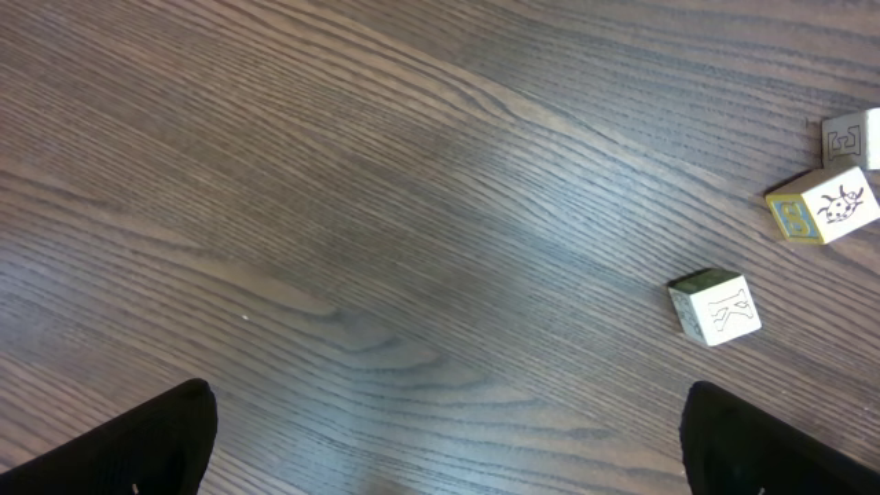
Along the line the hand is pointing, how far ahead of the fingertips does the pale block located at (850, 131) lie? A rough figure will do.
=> ~165 millimeters
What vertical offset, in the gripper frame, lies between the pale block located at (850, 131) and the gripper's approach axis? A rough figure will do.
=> 25 millimeters up
